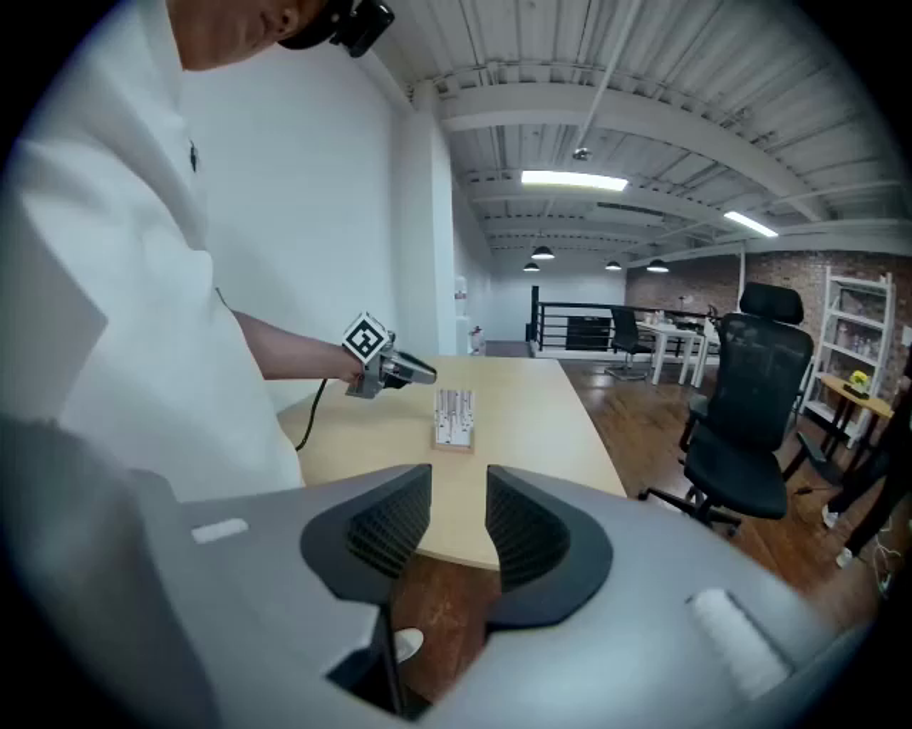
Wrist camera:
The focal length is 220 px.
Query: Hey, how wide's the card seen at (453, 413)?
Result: 88 millimetres
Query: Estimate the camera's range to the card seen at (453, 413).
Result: 483 millimetres
